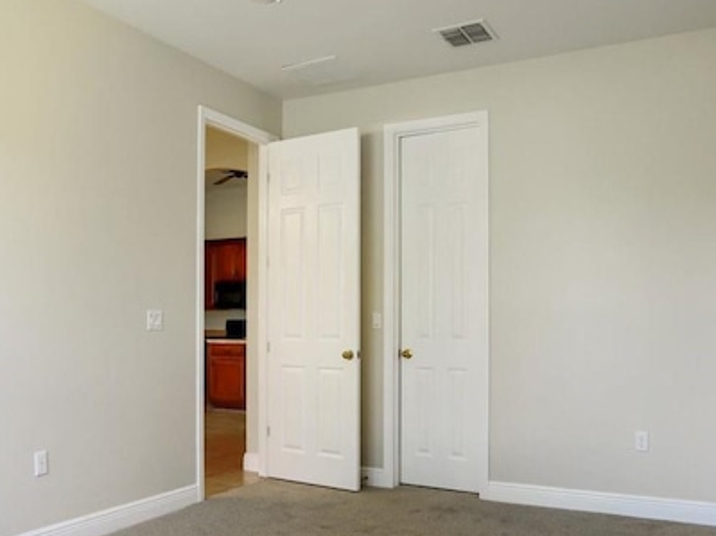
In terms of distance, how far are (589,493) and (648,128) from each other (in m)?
2.14

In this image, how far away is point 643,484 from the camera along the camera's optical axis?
369 cm

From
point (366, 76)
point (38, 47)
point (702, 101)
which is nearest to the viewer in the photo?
point (38, 47)

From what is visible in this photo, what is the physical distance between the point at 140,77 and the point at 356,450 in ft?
8.53

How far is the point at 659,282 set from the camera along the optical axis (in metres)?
3.75

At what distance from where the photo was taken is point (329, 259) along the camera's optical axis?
4.40m

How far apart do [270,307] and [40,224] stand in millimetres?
1817

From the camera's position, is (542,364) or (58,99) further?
(542,364)

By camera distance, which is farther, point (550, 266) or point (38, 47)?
point (550, 266)

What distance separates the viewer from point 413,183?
178 inches

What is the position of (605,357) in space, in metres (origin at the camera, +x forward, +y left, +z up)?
(3.84, -1.44, -0.53)

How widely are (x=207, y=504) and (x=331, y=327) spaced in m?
1.36

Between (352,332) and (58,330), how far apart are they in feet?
5.95

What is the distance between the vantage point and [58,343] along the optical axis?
10.3ft

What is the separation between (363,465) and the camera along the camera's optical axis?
4.43m

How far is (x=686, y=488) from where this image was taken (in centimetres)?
360

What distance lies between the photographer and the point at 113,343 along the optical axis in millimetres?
3456

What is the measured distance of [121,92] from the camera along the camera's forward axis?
359cm

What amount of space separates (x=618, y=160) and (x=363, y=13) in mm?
1683

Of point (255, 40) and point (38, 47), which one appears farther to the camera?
point (255, 40)

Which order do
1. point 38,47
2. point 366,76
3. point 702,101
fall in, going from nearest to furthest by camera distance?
point 38,47 → point 702,101 → point 366,76

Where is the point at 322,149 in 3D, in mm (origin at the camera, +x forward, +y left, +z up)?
(4492, 246, 794)

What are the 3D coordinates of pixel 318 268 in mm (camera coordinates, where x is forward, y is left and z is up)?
(4432, 269, -4)
